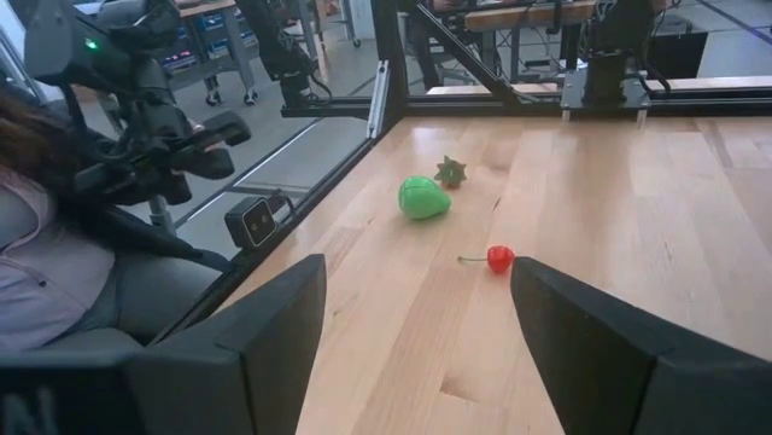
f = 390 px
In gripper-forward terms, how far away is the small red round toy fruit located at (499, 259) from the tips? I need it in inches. 9.0
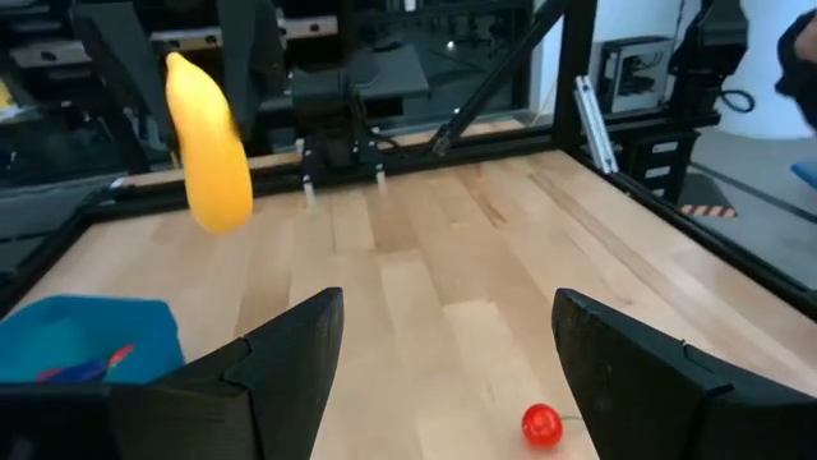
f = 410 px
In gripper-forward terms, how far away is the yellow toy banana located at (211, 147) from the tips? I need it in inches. 3.9
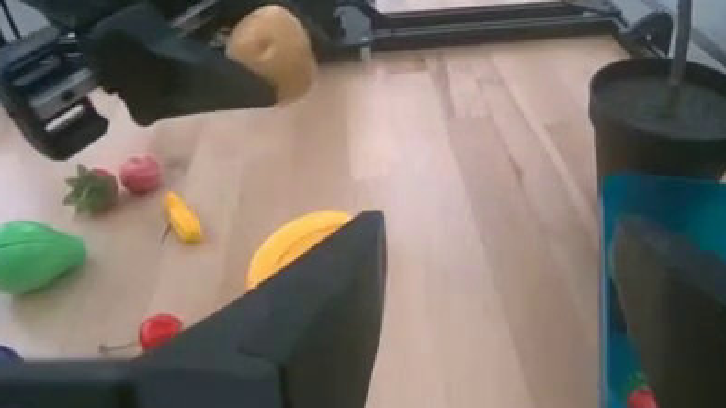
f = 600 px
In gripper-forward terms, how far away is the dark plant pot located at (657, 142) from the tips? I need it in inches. 11.0
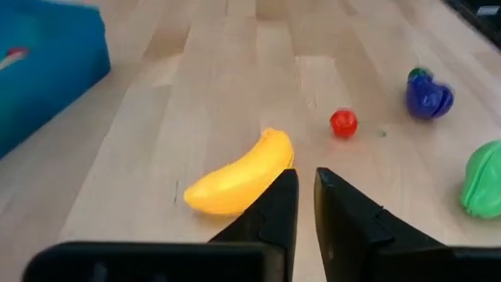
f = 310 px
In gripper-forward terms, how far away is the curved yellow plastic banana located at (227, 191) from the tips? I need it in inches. 3.4
